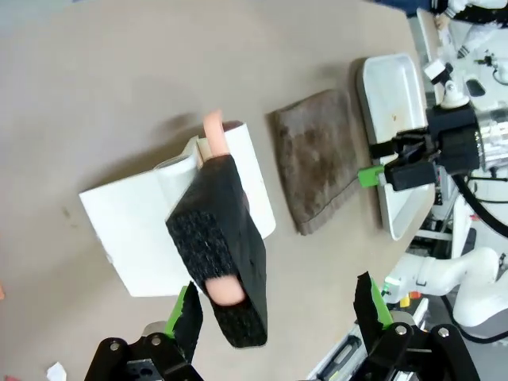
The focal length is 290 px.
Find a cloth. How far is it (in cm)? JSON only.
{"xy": [316, 158], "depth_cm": 37.7}
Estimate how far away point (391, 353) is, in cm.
7.4
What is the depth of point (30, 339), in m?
0.173
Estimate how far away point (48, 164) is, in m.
0.185
